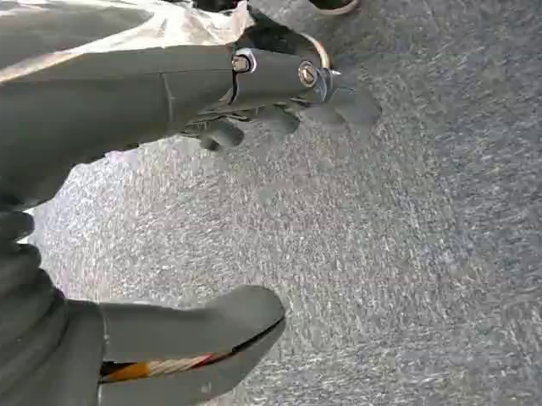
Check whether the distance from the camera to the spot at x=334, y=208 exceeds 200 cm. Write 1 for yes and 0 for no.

0

